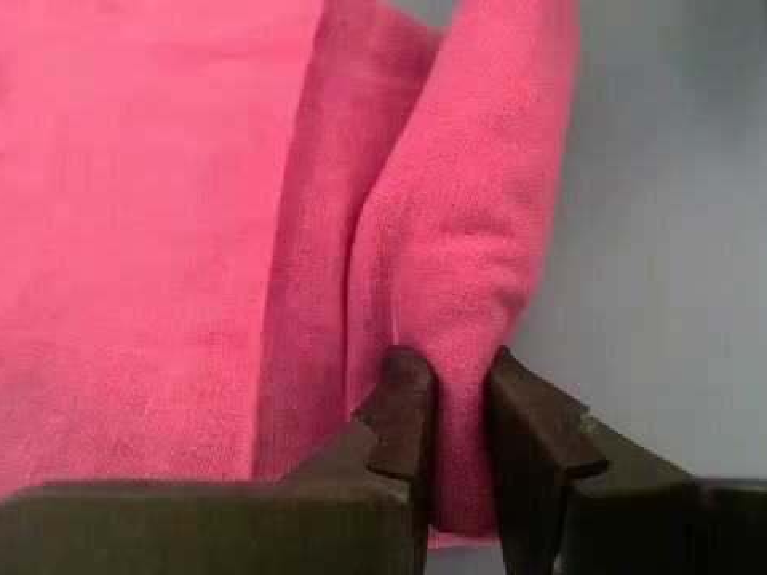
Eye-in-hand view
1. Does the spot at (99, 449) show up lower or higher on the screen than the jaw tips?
lower
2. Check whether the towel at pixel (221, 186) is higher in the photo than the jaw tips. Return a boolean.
true
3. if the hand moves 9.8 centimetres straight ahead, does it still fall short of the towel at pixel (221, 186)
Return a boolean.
false
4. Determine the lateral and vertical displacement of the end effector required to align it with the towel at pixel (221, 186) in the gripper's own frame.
left 6.0 centimetres; up 3.5 centimetres
